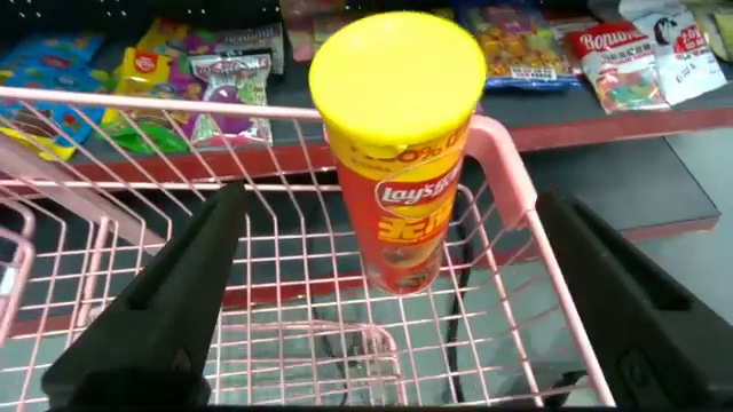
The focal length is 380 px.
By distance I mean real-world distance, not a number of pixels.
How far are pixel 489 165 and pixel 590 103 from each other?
1.519ft

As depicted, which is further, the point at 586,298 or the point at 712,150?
the point at 712,150

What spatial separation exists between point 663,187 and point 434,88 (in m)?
1.247

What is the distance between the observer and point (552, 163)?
1075 millimetres

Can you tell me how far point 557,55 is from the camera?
1.996 feet

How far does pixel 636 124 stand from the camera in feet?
2.031

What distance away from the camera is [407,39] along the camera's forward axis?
6.23 inches

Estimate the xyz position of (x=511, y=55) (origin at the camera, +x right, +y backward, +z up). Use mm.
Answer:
(230, -599, 256)

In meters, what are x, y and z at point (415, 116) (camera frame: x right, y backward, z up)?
(0.018, -0.142, 0.037)

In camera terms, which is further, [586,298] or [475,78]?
[475,78]

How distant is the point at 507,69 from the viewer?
1.914 feet

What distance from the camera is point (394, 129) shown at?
140mm

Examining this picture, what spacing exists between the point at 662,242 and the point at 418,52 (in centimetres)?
124.9

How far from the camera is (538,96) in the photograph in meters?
0.600

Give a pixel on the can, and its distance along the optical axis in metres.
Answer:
(400,172), 0.159 metres

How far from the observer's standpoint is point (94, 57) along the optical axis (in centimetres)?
57.0

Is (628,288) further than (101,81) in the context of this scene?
No

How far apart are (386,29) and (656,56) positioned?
27.90 inches
